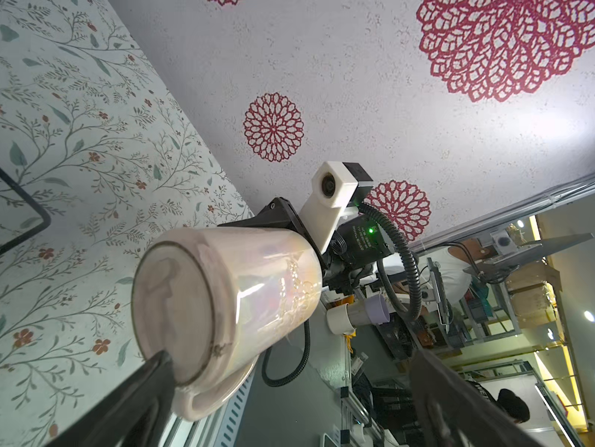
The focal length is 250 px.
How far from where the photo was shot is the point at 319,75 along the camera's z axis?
2.018 ft

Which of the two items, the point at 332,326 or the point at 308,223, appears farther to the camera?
the point at 332,326

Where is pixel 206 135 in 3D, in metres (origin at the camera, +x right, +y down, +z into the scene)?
(-0.265, -0.240, 0.723)

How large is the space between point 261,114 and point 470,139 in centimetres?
54.5

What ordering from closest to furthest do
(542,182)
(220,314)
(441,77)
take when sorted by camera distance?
(220,314), (441,77), (542,182)

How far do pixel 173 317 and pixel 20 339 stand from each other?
25.6cm

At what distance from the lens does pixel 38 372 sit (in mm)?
255

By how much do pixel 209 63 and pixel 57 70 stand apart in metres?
0.332

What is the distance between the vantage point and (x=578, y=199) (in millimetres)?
647

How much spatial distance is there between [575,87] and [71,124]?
3.262 ft

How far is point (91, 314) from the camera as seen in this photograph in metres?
0.312

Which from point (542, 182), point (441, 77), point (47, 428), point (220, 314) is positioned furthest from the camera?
point (542, 182)

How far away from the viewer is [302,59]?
0.604 metres

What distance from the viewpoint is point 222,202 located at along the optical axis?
0.634 metres

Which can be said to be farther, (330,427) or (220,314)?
(330,427)

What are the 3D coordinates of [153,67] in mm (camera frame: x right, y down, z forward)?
(-386, -391, 666)

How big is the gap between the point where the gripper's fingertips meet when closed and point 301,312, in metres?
0.094

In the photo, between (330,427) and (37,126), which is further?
(330,427)

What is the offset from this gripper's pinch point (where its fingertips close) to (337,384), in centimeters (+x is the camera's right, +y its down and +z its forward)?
(12.6, 42.7, 70.3)

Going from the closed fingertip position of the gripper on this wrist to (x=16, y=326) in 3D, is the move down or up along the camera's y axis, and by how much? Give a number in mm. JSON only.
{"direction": "down", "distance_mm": 49}

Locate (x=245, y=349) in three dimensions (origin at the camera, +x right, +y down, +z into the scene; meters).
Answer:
(-0.028, 0.063, 0.134)

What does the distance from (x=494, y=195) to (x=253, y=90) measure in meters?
0.706

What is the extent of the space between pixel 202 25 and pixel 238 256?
27.33 inches

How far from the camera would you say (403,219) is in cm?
75.1

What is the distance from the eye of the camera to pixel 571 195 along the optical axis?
64.3 centimetres

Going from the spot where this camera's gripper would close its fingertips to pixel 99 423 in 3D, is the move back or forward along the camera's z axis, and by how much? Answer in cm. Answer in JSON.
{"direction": "back", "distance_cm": 3.3}

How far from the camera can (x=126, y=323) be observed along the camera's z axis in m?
0.344
